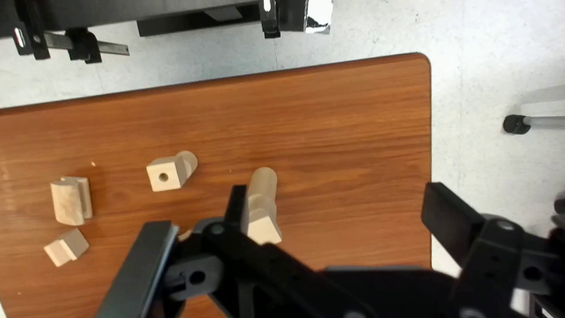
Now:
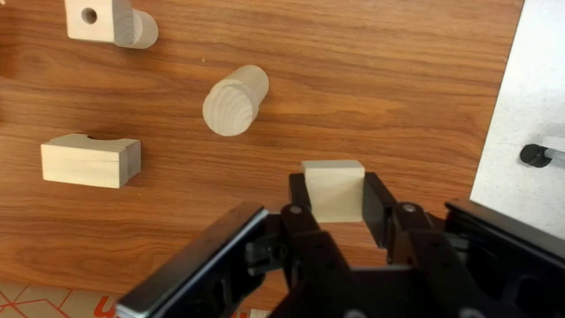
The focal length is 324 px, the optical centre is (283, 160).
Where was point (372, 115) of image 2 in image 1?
[349, 180]
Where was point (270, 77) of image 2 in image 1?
[277, 172]
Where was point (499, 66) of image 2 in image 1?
[426, 132]
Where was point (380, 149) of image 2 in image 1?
[360, 200]
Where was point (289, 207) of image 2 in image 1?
on the gripper
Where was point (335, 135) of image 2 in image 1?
[328, 198]
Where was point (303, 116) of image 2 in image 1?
[304, 191]
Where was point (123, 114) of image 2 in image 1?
[184, 215]
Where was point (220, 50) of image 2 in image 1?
[240, 162]
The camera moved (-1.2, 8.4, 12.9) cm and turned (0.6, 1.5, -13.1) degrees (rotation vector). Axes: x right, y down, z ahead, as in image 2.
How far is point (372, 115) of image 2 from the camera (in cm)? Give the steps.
Same point in image 1: (349, 180)
Lens distortion: small
With the camera's turn undone = (349, 180) rotated by (-0.6, -1.5, 13.1) degrees = (334, 197)
Parallax in y = 197 − 115 = 82 px
Pixels from centre = 197 − 160 = 37 px
Depth = (focal length × move down − pixels from centre × move ahead) ÷ parallax = (324 × 8.4 − 37 × 12.9) ÷ 82 = (2721.6 − 477.3) ÷ 82 = 2244.3 ÷ 82 = 27.4 cm
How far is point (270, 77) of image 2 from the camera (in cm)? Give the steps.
Same point in image 1: (277, 172)
Lens distortion: small
With the camera's turn undone = (277, 172) rotated by (-0.6, -1.5, 13.1) degrees = (266, 173)
Parallax in y = 173 − 77 = 96 px
Pixels from centre = 173 − 160 = 13 px
Depth = (focal length × move down − pixels from centre × move ahead) ÷ parallax = (324 × 8.4 − 13 × 12.9) ÷ 96 = (2721.6 − 167.7) ÷ 96 = 2553.9 ÷ 96 = 26.6 cm
